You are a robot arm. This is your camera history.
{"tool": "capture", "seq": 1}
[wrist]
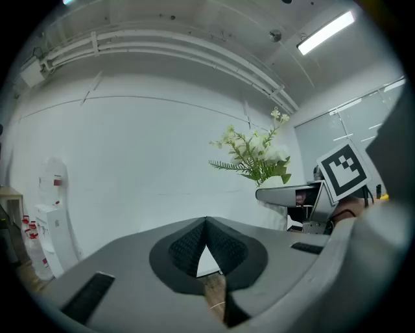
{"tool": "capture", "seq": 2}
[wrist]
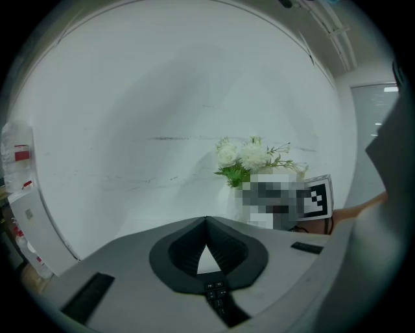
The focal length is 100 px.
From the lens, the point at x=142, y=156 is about 293 mm away.
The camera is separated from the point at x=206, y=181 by 356 mm.
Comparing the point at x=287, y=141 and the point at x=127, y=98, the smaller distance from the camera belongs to the point at x=127, y=98.
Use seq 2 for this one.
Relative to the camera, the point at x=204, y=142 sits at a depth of 333 mm.
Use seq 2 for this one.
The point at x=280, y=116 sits 393 mm from the camera.
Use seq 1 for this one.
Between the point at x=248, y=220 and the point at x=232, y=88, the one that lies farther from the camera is the point at x=232, y=88.
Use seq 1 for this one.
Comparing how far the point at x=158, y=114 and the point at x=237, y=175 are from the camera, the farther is the point at x=237, y=175.
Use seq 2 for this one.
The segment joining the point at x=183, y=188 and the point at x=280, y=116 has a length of 560 mm.
